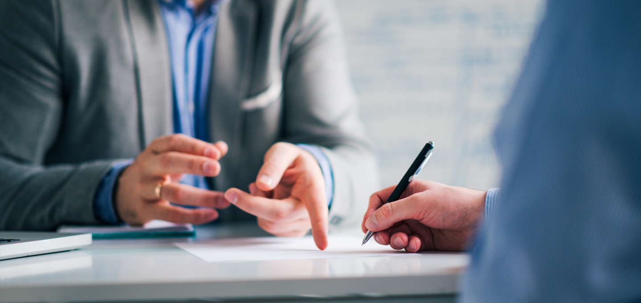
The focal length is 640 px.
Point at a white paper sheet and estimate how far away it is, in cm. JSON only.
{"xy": [283, 248], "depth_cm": 70.9}
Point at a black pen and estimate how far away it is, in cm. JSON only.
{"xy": [407, 178], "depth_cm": 70.7}
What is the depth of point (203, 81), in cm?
117.1
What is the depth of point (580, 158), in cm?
45.2
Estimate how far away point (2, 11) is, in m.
1.056
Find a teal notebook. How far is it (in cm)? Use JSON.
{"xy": [133, 230], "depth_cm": 83.1}
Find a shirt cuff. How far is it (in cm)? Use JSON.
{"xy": [107, 194], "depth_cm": 87.1}
